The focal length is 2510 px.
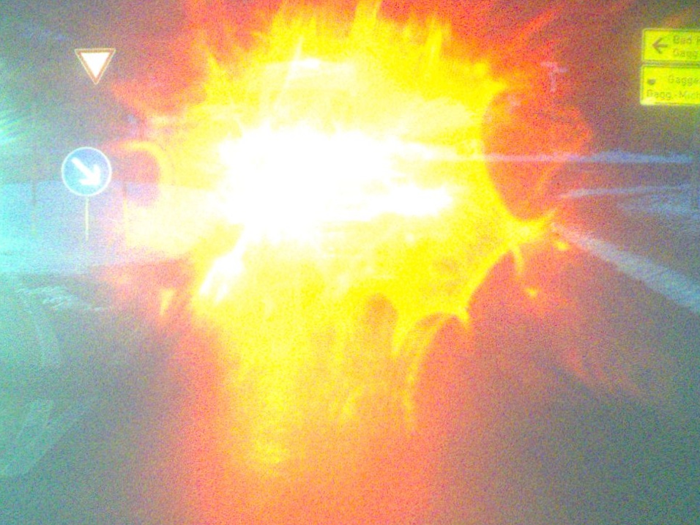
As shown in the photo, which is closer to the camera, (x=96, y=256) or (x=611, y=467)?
(x=611, y=467)

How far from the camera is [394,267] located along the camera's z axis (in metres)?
23.5

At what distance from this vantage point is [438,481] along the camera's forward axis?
11628 mm

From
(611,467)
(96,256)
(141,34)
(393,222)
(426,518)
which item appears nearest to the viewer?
(426,518)

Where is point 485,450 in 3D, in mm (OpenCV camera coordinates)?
(682, 940, 12614)

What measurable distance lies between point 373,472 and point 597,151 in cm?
3244

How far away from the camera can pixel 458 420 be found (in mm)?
14132

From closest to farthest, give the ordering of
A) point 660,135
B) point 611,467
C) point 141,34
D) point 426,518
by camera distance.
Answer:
point 426,518
point 611,467
point 660,135
point 141,34

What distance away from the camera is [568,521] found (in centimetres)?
1040

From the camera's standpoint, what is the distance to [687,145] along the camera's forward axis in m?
43.6

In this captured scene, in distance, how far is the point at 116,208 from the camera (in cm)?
3090

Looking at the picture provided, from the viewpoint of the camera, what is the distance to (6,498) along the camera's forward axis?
1095 centimetres

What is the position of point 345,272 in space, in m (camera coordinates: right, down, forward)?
(-0.05, 0.09, 23.50)

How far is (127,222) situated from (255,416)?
16792mm

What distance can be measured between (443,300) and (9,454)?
11269mm

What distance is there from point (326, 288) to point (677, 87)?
2129cm

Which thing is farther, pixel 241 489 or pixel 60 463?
pixel 60 463

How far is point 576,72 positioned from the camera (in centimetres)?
4378

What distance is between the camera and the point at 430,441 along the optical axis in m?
13.3

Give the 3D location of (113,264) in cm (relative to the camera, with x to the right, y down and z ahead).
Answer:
(-290, 3, 3087)

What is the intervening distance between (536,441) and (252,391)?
3435mm

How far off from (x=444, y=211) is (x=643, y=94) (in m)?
20.7

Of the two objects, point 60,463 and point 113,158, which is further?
point 113,158
